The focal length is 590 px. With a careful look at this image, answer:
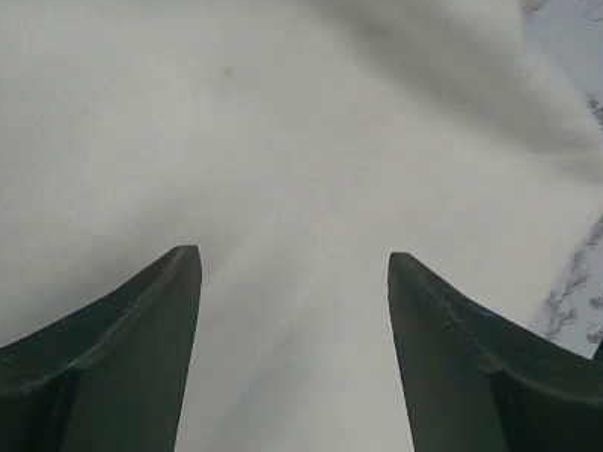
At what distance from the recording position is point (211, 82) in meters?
0.174

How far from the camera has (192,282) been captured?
0.144m

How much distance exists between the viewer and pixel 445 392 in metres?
0.094

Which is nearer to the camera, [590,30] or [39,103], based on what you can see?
[39,103]

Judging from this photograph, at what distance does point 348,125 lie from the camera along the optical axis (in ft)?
0.663

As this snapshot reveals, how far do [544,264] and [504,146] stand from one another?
0.201 feet

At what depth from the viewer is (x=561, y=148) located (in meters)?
0.253

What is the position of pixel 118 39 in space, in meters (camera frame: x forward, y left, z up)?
(0.159, 0.050, 0.051)

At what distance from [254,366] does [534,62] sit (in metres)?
0.156

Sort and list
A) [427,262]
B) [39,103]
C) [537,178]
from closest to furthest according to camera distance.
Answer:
[39,103] < [427,262] < [537,178]

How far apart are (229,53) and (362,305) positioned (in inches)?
4.13

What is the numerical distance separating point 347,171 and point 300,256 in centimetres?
3.4

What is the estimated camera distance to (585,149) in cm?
25.7

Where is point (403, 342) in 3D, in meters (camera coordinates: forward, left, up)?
(0.130, -0.022, -0.025)

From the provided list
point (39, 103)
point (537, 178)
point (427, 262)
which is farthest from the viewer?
point (537, 178)

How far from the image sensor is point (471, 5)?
0.203m

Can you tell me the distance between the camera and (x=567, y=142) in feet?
0.822

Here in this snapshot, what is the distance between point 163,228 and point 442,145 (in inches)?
4.46

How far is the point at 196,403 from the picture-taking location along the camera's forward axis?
19.0cm

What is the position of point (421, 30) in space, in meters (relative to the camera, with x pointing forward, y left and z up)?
(0.201, -0.041, 0.067)

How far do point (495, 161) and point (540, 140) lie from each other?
0.023 metres

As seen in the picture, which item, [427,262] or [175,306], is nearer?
[175,306]

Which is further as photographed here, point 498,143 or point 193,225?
point 498,143
